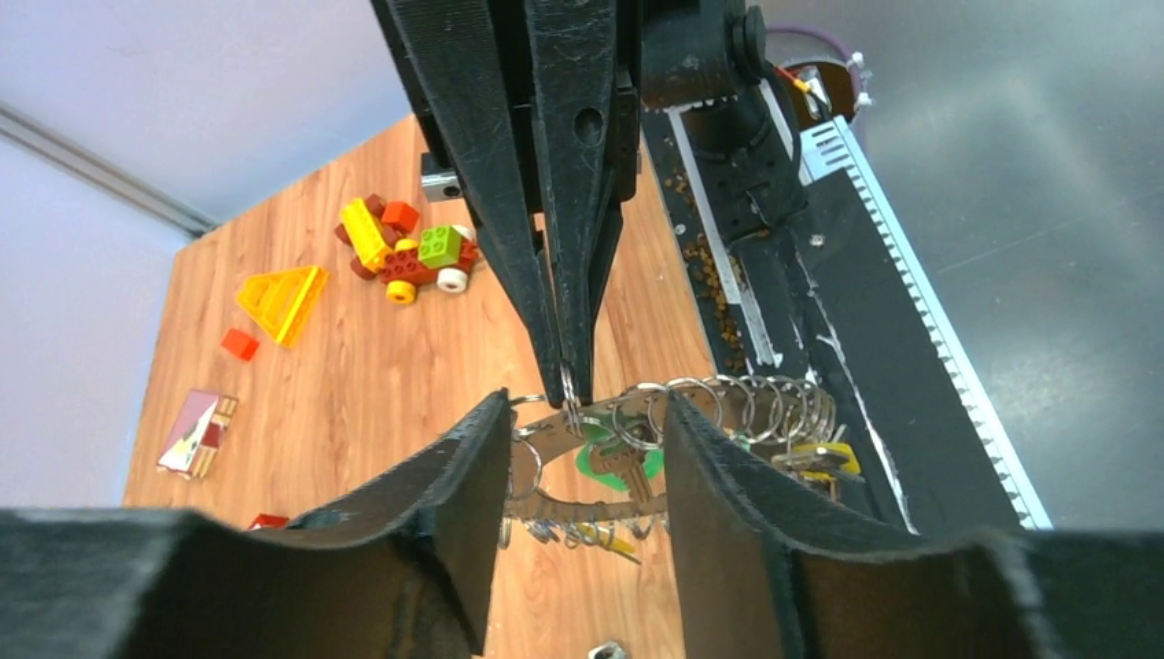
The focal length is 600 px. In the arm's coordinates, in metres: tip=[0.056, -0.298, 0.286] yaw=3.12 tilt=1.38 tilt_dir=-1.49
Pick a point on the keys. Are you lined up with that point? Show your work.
Keys: at (582, 514)
Where the gripper would land if it went straight down: (639, 439)
Error right in the picture ≈ -0.019 m
Error up in the picture ≈ -0.019 m
Picture right, in the arm's axes = (cos(yaw), sin(yaw)) = (cos(3.12), sin(3.12)) = (-1.000, 0.022)
Picture up, in the arm's axes = (-sin(yaw), cos(yaw)) = (-0.022, -1.000)
Move = error right × picture right + error up × picture up = -0.019 × (-1.000, 0.022) + (-0.019) × (-0.022, -1.000) = (0.019, 0.019) m
Goal = tip + move = (0.056, -0.298) + (0.019, 0.019) = (0.075, -0.279) m
Distance to move = √(0.019² + 0.019²) = 0.027 m
Lined up (within 0.02 m)? 0.027 ≥ 0.02, so no
